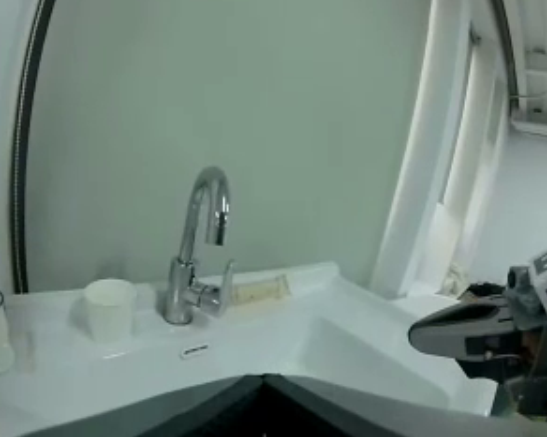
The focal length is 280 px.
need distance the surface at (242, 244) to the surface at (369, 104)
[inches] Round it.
31 in
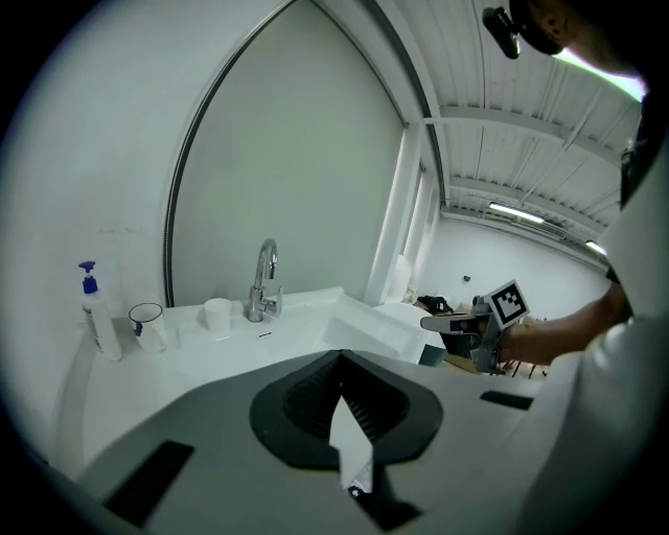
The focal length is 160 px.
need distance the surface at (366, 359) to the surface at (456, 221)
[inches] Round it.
193 in
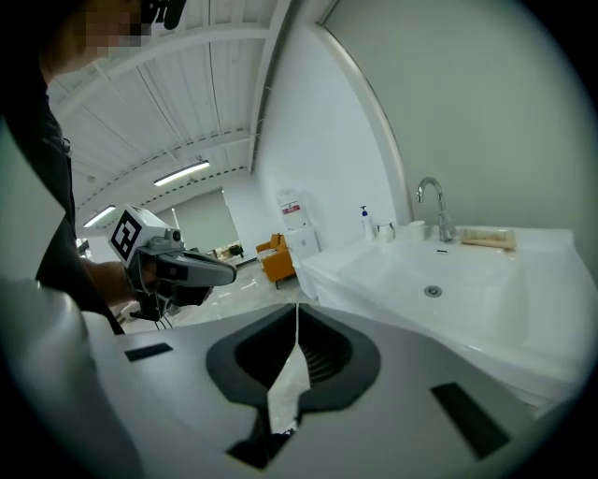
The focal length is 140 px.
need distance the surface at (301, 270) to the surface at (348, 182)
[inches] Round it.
42 in
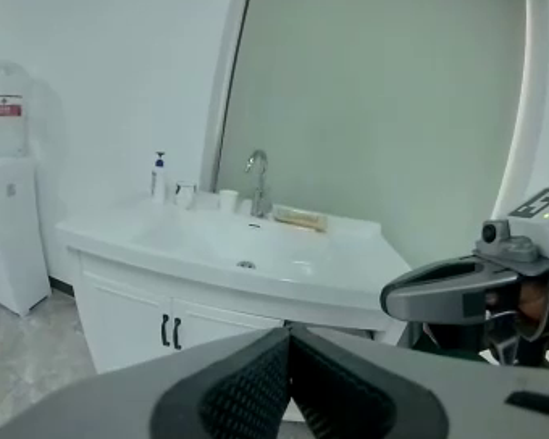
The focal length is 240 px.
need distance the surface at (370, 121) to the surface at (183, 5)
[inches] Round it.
38 in
